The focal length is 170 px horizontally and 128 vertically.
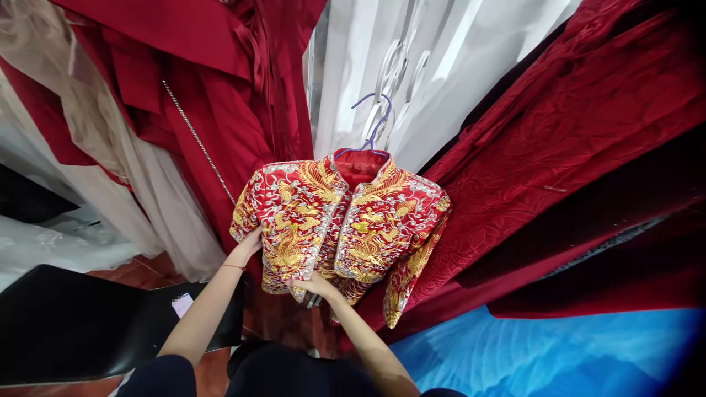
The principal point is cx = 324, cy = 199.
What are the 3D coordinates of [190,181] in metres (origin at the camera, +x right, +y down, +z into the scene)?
(-0.435, -0.076, 0.563)

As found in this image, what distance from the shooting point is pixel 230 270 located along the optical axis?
0.384 m

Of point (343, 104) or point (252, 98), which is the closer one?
point (252, 98)

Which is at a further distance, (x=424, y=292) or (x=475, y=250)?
(x=424, y=292)

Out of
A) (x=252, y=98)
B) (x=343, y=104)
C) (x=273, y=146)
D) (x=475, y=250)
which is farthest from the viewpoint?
(x=343, y=104)

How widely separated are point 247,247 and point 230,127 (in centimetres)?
38.3

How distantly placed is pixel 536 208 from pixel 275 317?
155.6cm

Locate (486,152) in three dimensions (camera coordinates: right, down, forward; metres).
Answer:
(0.285, -0.109, 0.306)

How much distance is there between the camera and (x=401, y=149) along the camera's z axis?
0.585 metres

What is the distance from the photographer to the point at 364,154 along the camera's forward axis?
12.90 inches

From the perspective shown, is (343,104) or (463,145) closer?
(463,145)

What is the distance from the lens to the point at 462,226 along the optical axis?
1.078ft

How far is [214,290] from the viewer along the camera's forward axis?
1.135 ft

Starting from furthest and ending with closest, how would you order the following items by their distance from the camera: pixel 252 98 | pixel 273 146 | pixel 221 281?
1. pixel 273 146
2. pixel 252 98
3. pixel 221 281

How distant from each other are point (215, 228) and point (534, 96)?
95.1 cm

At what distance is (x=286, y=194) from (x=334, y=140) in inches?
16.27

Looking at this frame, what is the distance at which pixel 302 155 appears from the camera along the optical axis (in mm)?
600

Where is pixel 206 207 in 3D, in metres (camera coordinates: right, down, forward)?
(-0.440, 0.043, 0.647)

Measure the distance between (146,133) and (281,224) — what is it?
0.468 metres

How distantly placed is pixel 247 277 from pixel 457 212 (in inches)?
47.68

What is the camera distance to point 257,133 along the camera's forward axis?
445 millimetres

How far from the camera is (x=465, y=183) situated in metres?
0.327

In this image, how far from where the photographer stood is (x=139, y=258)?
153.4cm
